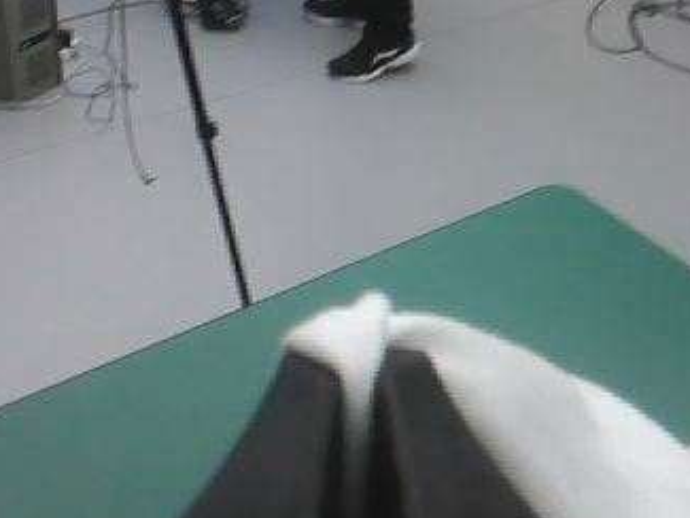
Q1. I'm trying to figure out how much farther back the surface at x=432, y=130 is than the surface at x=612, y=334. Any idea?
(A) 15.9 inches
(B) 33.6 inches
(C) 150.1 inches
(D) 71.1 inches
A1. (D) 71.1 inches

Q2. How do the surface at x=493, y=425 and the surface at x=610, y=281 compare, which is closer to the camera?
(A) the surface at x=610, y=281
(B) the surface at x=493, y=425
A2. (B) the surface at x=493, y=425

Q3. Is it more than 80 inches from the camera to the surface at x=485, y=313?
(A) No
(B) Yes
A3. (A) No

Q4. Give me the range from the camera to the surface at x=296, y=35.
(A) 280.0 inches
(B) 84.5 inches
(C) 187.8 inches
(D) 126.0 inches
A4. (D) 126.0 inches

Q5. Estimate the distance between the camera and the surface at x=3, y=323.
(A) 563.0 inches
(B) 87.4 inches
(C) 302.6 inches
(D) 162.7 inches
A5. (B) 87.4 inches

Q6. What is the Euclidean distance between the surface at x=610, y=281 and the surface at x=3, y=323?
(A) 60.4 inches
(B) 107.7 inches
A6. (A) 60.4 inches

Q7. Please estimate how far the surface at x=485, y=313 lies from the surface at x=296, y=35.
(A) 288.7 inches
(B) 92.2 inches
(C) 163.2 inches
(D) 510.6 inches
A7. (B) 92.2 inches

